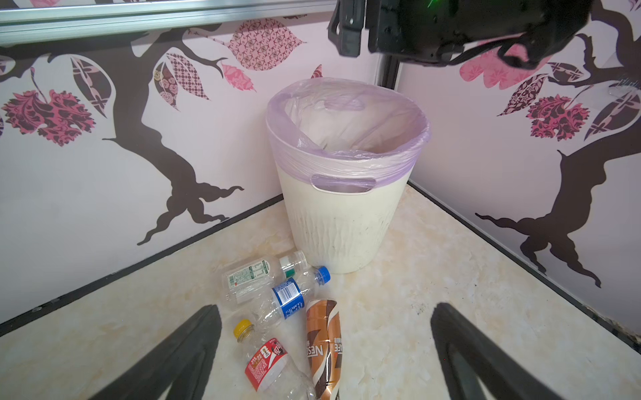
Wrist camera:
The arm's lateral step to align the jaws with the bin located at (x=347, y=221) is 4.0 cm right.
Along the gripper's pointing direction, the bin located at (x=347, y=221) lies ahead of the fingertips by 23.5 cm.
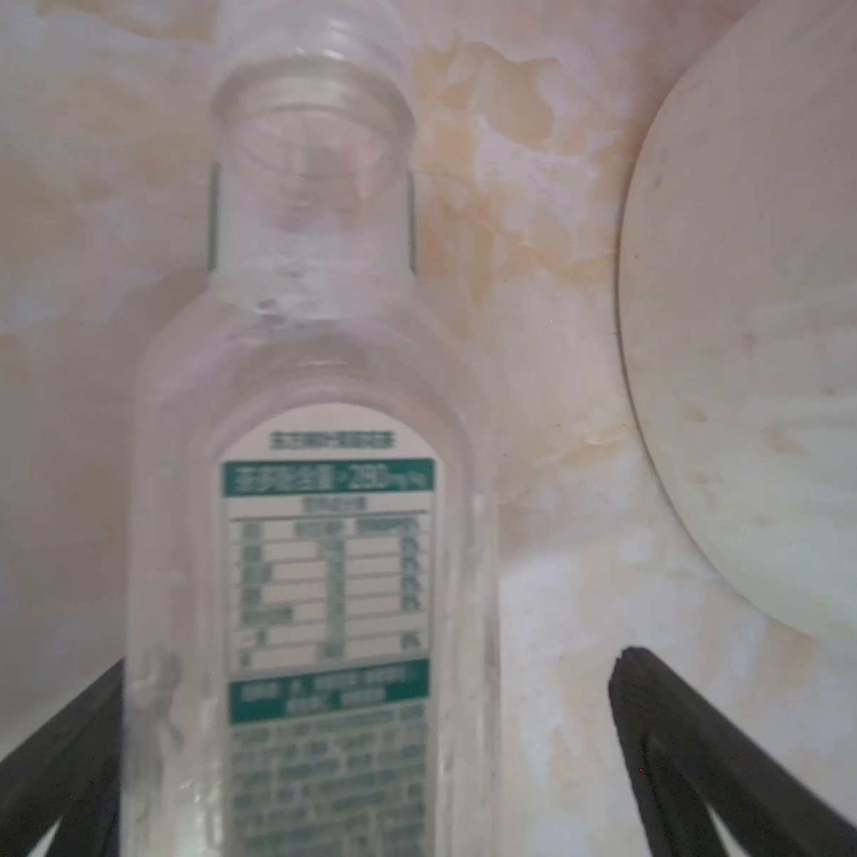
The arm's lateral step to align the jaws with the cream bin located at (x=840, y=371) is 9.3 cm right.
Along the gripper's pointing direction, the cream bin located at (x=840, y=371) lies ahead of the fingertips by 2.6 cm.
